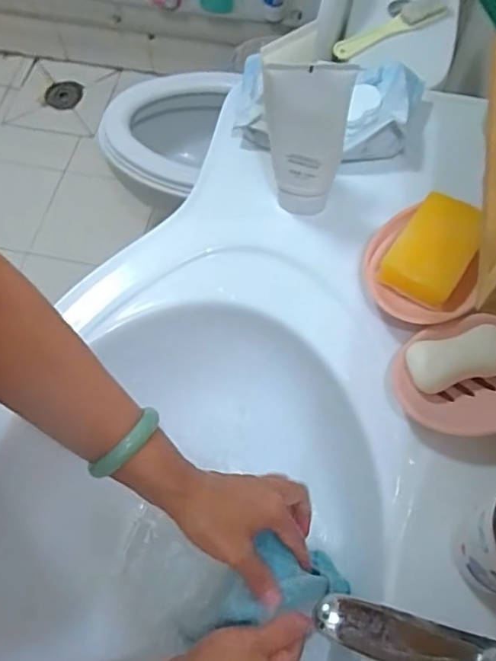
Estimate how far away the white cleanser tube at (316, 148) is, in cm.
57.0
